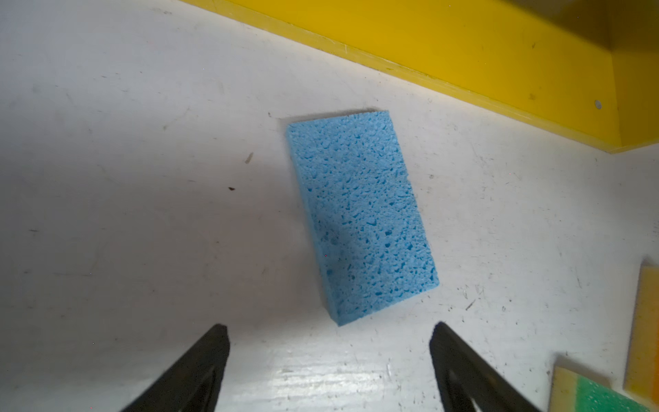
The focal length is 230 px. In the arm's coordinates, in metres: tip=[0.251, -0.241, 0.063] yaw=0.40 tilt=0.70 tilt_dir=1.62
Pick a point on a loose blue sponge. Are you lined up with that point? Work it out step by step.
Loose blue sponge: pixel (360, 214)
Going straight down, the gripper lands at: (304, 302)
Offset right in the image ≈ 0.033 m
Offset up in the image ≈ 0.052 m
Image right, in the arm's axes = (cos(yaw), sin(yaw)) = (cos(0.40), sin(0.40)) = (0.921, 0.389)
Image up, in the arm's axes = (-sin(yaw), cos(yaw)) = (-0.389, 0.921)
Move = offset right × image right + offset up × image up = 0.033 × (0.921, 0.389) + 0.052 × (-0.389, 0.921) = (0.010, 0.061) m
Goal = tip + move = (0.251, -0.241) + (0.010, 0.061) = (0.261, -0.180) m
Length of the move = √(0.010² + 0.061²) = 0.062 m
Lined up (within 0.02 m)? 0.062 ≥ 0.02, so no
